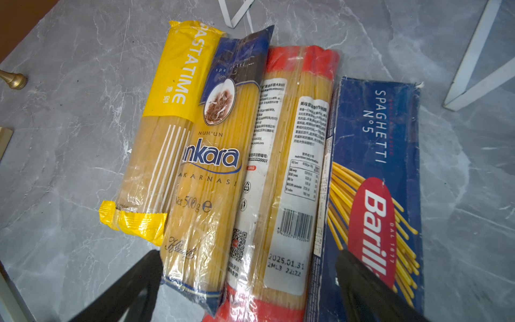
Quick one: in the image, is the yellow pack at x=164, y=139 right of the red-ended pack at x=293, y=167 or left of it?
Left

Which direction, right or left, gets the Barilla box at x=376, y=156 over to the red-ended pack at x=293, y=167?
Left

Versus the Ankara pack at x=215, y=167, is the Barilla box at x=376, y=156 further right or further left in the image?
Right

